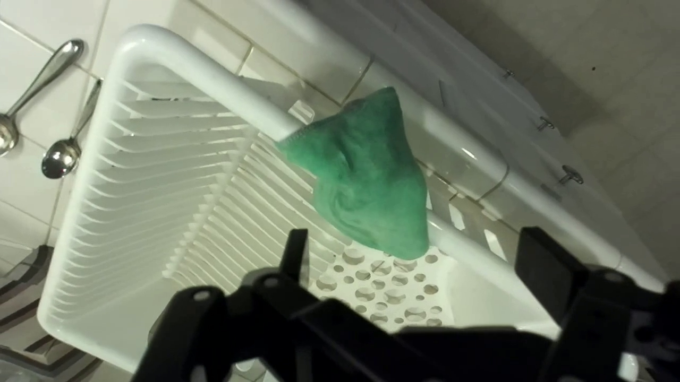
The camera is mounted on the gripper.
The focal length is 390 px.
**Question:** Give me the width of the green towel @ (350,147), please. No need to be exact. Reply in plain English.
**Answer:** The green towel @ (350,147) measures 7 cm across.

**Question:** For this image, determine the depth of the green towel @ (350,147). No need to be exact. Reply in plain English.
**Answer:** The green towel @ (350,147) lies at roughly 23 cm from the camera.

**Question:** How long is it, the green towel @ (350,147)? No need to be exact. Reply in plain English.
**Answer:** Tip to tip, the green towel @ (350,147) measures about 10 cm.

